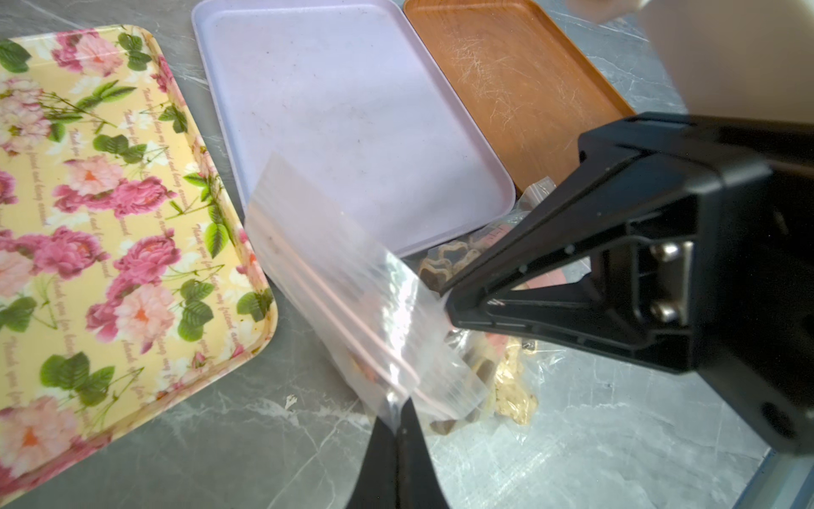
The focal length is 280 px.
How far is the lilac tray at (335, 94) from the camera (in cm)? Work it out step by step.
True size ≈ 22.3 cm
Opposite edges: (227, 148), (451, 88)
Size in pixels = sqrt((451 - 227)^2 + (148 - 88)^2) = 232 px
Depth = focal length * true size / size in pixels = 280 * 22.3 / 232 = 26.9 cm
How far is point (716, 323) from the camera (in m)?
0.09
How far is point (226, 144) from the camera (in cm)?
21.8
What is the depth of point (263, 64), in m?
0.27
